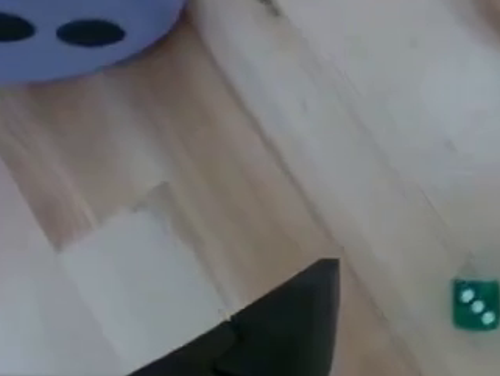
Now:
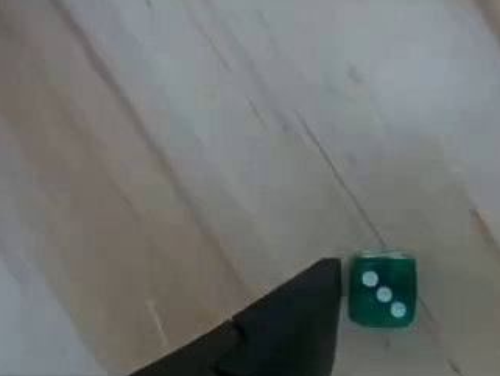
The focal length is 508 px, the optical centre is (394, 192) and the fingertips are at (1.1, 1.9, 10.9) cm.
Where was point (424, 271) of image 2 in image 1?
out of view
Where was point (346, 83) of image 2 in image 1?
[440, 148]
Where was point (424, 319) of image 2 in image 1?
out of view
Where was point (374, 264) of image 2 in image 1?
[469, 285]
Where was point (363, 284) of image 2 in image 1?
[461, 300]
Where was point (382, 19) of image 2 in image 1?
[463, 99]
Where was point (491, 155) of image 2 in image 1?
out of view
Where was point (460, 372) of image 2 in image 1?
out of view
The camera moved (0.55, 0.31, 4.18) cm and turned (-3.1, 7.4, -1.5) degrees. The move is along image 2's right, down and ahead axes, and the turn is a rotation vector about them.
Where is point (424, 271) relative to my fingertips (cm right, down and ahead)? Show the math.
Same point in image 1: out of view, so can't triangulate
Estimated depth ≈ 11.5 cm
Right of the camera = (x - centre x) · depth / focal length = (424 - 394) · 11.5 / 508 = 0.7 cm
Down from the camera = (y - centre y) · depth / focal length = (271 - 192) · 11.5 / 508 = 1.8 cm
From the fingertips = (right, down, depth) - fingertips = (0.7, 1.8, 11.5) - (1.1, 1.9, 10.9) = (-0.4, -0.1, 0.6) cm
Would the fingertips close on that exact spot? maybe
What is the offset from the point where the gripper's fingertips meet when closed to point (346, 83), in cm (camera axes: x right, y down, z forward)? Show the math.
Same point in image 1: (440, 148)
Lens distortion: small
Corrected for the turn = (440, 148) rotated by (3.1, -7.4, 1.5) degrees = (376, 121)
Shift in y = 121 - 83 = 38 px
Pixels from centre = 121 - 192 = -71 px
Depth = (focal length · move down - pixels from centre · move ahead) / shift = (508 · 0.31 - (-71) · 4.18) / 38 = (157.48 - (-296.78)) / 38 = 454.26 / 38 = 12.0 cm
Right of the camera = (x - centre x) · depth / focal length = (346 - 394) · 12.0 / 508 = -1.1 cm
Down from the camera = (y - centre y) · depth / focal length = (83 - 192) · 12.0 / 508 = -2.6 cm
From the fingertips = (right, down, depth) - fingertips = (-1.1, -2.6, 12.0) - (1.1, 1.9, 10.9) = (-2.2, -4.5, 1.1) cm
Would the fingertips close on that exact spot? no
